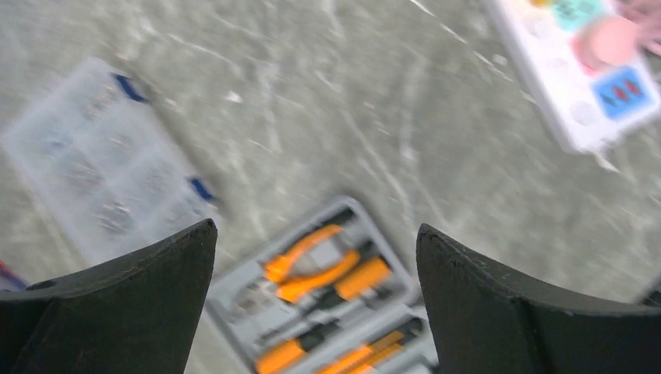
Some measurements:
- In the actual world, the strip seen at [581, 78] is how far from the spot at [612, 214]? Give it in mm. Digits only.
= 137
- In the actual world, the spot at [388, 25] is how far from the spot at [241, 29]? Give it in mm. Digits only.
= 145
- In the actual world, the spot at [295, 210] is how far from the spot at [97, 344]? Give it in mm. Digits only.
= 276
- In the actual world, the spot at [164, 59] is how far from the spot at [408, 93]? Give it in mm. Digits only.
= 250
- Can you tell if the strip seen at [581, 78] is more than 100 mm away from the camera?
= Yep.
